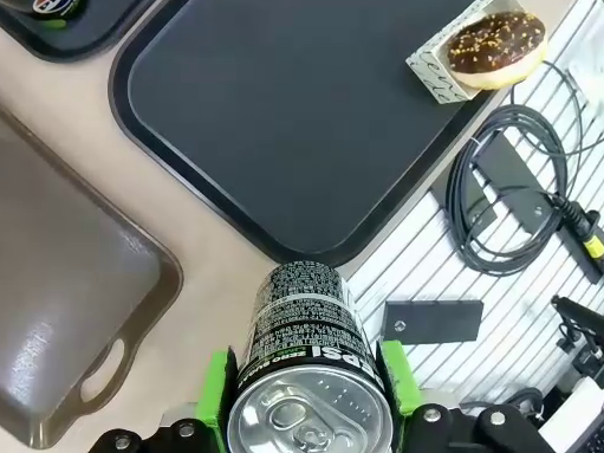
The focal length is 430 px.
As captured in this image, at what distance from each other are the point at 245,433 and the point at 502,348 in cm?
63.6

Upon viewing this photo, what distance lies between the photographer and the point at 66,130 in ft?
1.057

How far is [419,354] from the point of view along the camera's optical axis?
60.1 cm

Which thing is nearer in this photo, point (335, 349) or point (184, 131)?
point (335, 349)

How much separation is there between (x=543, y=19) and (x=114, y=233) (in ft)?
1.569

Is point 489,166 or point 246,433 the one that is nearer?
point 246,433

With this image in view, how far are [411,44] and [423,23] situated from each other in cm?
2.5

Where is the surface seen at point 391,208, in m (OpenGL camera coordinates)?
(0.080, 0.016, -0.377)

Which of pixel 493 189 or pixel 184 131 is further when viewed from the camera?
pixel 493 189

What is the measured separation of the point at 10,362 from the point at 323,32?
439mm

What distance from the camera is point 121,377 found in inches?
14.29

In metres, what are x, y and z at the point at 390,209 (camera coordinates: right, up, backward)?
(0.079, 0.015, -0.377)

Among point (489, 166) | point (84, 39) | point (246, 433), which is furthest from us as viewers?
point (489, 166)

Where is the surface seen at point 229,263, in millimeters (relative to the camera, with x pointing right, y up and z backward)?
(-63, -32, -370)

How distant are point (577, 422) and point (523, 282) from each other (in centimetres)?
33.5

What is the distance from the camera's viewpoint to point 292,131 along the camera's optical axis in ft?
1.160

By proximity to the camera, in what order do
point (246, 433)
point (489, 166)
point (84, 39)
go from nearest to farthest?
point (246, 433)
point (84, 39)
point (489, 166)

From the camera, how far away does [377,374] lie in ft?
0.400

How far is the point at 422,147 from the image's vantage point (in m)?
0.375

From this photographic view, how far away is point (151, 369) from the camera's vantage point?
0.378m

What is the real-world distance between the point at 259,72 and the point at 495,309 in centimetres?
49.8

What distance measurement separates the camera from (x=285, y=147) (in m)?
0.355

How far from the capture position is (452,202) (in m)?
0.535
